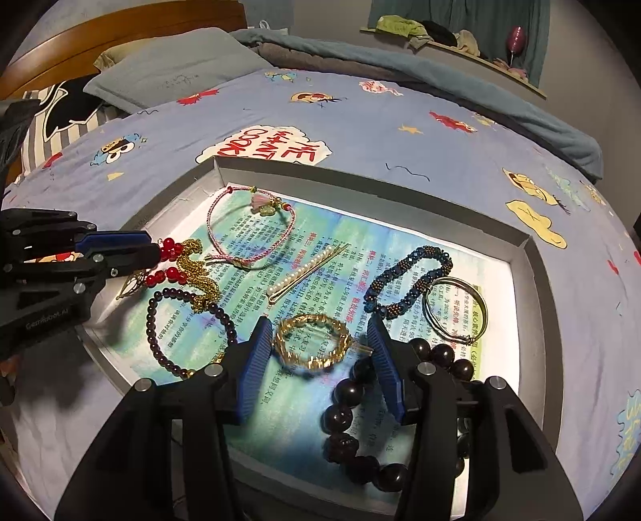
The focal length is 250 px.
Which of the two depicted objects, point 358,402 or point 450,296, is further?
point 450,296

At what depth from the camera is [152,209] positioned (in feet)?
0.544

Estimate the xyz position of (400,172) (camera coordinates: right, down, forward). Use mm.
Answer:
(94, -102, 255)

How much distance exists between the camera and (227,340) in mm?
127

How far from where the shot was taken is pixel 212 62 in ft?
1.979

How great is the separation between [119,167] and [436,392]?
43.2cm

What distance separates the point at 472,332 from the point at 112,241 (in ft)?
0.796

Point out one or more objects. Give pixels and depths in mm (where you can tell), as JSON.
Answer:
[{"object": "gold bracelet", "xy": [312, 344]}, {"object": "dark bead bracelet", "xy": [345, 416]}, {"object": "grey tray", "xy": [360, 181], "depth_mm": 178}]

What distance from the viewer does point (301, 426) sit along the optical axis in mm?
99

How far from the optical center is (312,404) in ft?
0.350

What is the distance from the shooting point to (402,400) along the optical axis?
6.7 cm

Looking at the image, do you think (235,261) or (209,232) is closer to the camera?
(235,261)

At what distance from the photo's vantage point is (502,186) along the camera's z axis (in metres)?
0.266

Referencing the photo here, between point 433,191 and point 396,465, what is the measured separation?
0.802 ft

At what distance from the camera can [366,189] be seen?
18.0cm

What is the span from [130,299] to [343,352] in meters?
0.151

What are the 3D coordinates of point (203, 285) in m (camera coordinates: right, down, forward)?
(-0.075, 0.015, 0.150)

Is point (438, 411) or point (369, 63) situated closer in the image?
point (438, 411)
